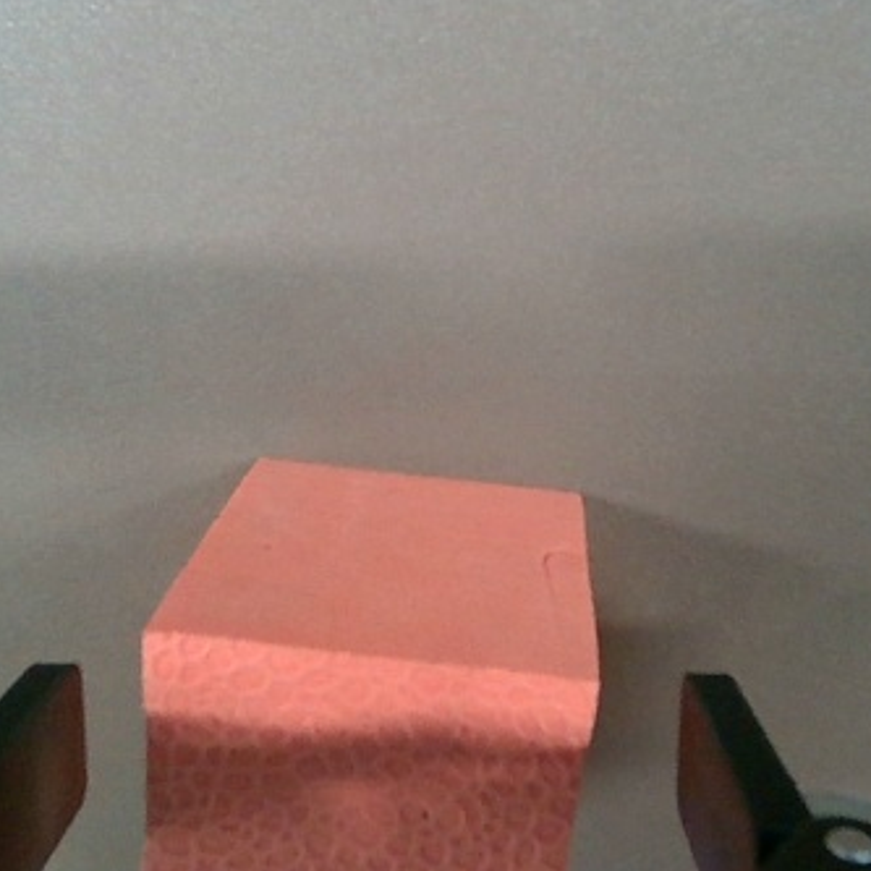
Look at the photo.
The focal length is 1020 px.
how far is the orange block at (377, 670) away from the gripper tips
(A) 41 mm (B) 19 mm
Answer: A
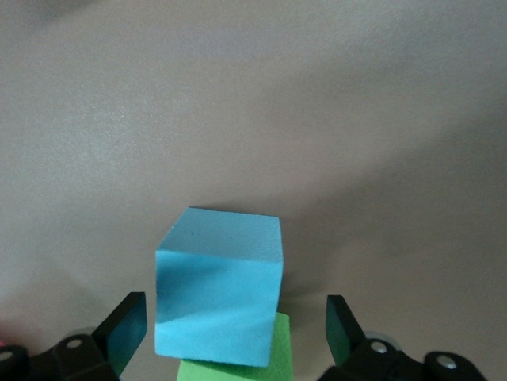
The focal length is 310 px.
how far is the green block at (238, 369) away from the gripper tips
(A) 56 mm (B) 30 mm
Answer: B
